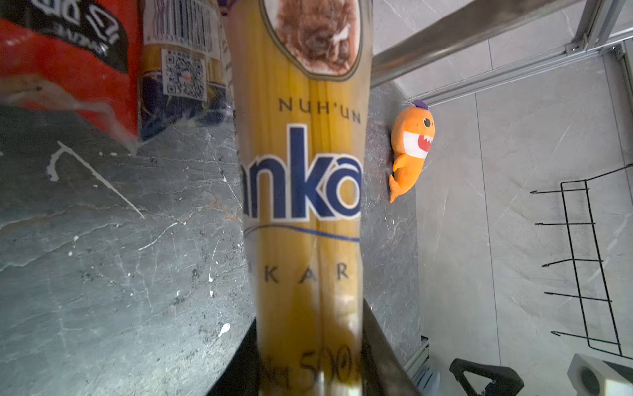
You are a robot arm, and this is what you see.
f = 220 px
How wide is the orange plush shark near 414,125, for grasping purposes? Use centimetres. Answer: 9
